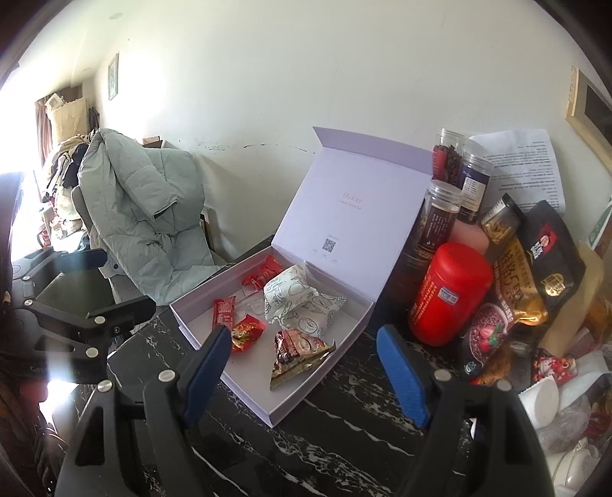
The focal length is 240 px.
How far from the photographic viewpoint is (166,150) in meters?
0.744

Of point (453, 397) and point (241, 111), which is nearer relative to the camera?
point (453, 397)

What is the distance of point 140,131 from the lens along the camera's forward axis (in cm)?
99.3

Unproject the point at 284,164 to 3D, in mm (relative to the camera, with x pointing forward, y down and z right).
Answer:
(615, -282, -56)

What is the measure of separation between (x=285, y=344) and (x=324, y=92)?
0.534 meters

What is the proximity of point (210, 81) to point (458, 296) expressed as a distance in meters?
0.917

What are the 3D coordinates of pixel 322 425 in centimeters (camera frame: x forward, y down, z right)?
(24.7, 20.3, 2.4)

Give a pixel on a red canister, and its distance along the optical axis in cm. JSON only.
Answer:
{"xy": [448, 294], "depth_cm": 28.0}

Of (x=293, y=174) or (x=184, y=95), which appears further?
(x=184, y=95)

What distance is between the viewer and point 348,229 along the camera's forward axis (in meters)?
0.378

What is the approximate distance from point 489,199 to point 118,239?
96.4cm

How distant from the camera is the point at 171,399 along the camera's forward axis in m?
0.059

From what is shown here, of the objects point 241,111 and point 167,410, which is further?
point 241,111

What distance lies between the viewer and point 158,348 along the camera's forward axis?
31.3 centimetres

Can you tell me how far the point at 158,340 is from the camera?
325 mm

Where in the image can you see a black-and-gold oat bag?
[536, 268]

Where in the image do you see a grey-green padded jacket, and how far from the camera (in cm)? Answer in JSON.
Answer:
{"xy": [134, 214], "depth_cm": 65.5}

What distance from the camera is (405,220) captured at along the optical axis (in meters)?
0.335

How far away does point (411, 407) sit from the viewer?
0.221 feet

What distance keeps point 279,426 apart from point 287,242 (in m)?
0.308
